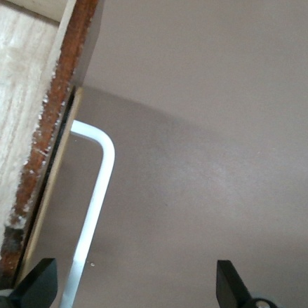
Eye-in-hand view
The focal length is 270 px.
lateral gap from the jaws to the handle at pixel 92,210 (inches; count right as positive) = -2
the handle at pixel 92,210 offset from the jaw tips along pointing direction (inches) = 5
